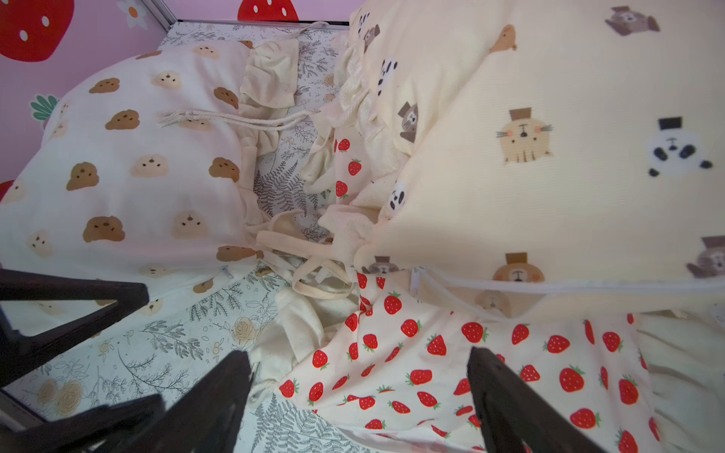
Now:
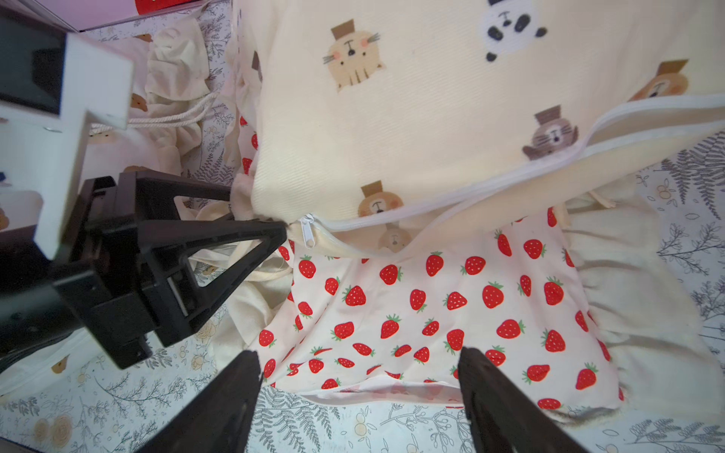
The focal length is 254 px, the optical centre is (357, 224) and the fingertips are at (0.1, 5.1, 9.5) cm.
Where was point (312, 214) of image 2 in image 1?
[431, 265]
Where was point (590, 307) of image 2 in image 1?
[655, 414]
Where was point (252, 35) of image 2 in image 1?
[412, 89]
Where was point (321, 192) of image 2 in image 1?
[463, 249]
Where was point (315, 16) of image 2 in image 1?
[497, 96]
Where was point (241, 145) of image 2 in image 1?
[338, 169]
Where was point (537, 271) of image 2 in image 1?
[614, 365]
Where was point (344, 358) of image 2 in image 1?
[401, 402]
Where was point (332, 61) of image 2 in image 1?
[504, 137]
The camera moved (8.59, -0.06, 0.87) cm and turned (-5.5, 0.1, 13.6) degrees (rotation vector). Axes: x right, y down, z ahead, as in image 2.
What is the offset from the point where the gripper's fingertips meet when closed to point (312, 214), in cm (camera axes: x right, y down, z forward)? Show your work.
Same point in image 1: (431, 265)
Lens distortion: small
Without the rotation = (431, 265) rotated by (5.5, -0.1, -13.6) degrees = (435, 222)
Shift in x = 435 − 312 = 123 px
Pixels from centre = 435 − 357 = 78 px
Depth = (focal length × move right − pixels from centre × move ahead) / shift = (254 × 8.59 − 78 × 0.87) / 123 = (2181.86 − 67.86) / 123 = 2114 / 123 = 17.2 cm
Right of the camera = (x − centre x) × depth / focal length = (312 − 357) × 17.2 / 254 = -3.0 cm
Down from the camera = (y − centre y) × depth / focal length = (214 − 224) × 17.2 / 254 = -0.7 cm
Offset = (right, down, depth) − fingertips = (-3.0, -0.7, 17.2) − (0.1, 5.1, 9.5) = (-3.1, -5.8, 7.7) cm
Would the fingertips close on that exact spot? no
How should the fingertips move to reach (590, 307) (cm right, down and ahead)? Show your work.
Same point in image 1: (655, 414)
Lens distortion: small
Without the rotation = (655, 414) rotated by (5.5, -0.1, -13.6) degrees = (671, 309)
Shift in x = 671 − 590 = 81 px
Pixels from centre = 671 − 357 = 314 px
Depth = (focal length × move right − pixels from centre × move ahead) / shift = (254 × 8.59 − 314 × 0.87) / 81 = (2181.86 − 273.18) / 81 = 1908.68 / 81 = 23.6 cm
Right of the camera ≈ 21.6 cm
Down from the camera ≈ 7.2 cm
Offset = (right, down, depth) − fingertips = (21.6, 7.2, 23.6) − (0.1, 5.1, 9.5) = (21.5, 2.1, 14.1) cm
Would the fingertips close on that exact spot? no
